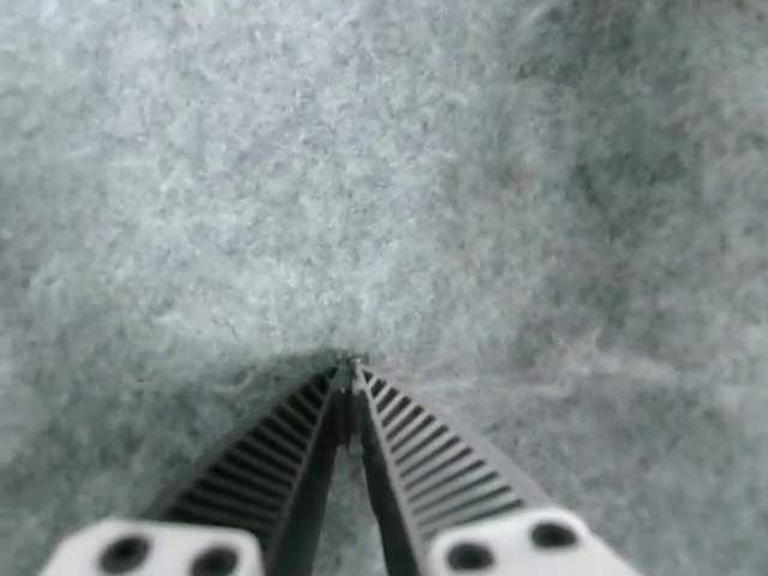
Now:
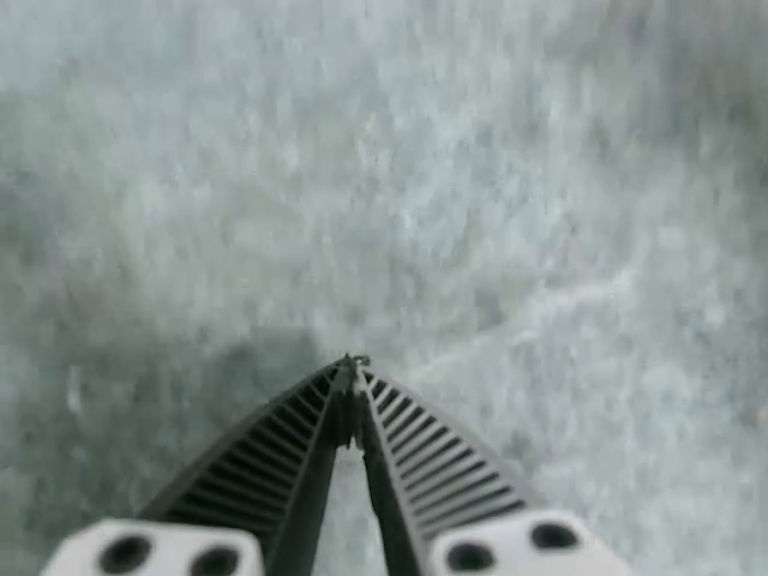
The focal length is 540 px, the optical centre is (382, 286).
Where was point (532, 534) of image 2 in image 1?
on the gripper
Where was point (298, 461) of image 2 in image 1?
on the gripper
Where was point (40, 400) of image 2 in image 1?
out of view
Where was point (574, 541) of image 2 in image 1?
on the gripper
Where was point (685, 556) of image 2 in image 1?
out of view
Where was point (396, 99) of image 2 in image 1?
[344, 134]
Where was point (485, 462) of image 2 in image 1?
on the gripper
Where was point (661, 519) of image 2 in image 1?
out of view
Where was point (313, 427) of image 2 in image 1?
on the gripper
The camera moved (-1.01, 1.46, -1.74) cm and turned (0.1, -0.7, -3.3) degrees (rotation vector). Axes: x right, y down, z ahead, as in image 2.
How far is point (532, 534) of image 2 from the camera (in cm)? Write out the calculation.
Match in image 1: it moves with the camera, so can't triangulate
Depth by eye ≈ 7.4 cm
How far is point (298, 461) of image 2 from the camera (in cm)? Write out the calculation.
Match in image 1: it moves with the camera, so can't triangulate
Depth by eye ≈ 9.6 cm
